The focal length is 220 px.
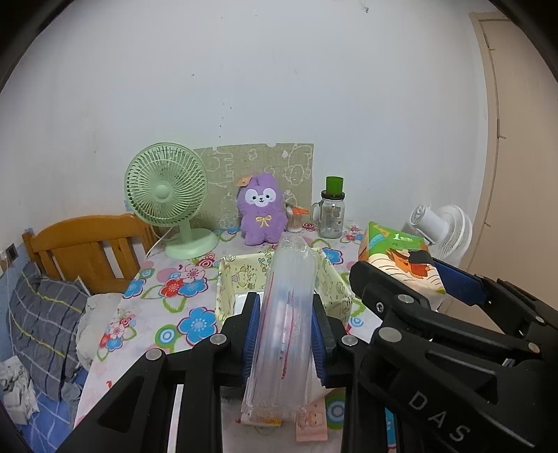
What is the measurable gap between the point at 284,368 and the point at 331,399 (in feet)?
0.78

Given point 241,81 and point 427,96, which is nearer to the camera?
point 241,81

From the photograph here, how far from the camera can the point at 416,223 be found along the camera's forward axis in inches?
28.06

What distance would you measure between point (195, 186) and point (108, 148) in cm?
46.2

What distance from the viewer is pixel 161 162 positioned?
1.340 feet

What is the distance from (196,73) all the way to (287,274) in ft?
2.35

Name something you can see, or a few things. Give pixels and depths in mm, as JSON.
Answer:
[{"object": "mint green desk fan", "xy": [164, 195], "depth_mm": 435}, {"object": "green cap", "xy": [334, 186], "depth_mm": 604}, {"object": "flower-patterned tablecloth", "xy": [157, 313], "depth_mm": 383}, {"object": "purple plush rabbit", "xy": [260, 212], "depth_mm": 620}]

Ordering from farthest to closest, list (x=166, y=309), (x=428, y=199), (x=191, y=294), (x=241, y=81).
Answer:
(x=428, y=199)
(x=241, y=81)
(x=191, y=294)
(x=166, y=309)

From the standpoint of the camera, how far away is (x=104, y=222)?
0.61 metres

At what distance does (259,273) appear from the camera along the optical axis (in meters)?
0.42

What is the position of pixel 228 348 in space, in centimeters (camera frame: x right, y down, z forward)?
(-2.1, 4.1, 7.6)

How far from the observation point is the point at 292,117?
0.61 meters

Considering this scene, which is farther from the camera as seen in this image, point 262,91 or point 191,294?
point 262,91

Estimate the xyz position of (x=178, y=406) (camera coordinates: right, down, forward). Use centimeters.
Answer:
(-14.9, 23.8, 21.8)

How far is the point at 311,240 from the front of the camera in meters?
0.66

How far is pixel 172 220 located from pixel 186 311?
9.30 inches

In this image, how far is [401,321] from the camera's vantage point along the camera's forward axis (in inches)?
2.68

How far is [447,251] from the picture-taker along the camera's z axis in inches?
25.37
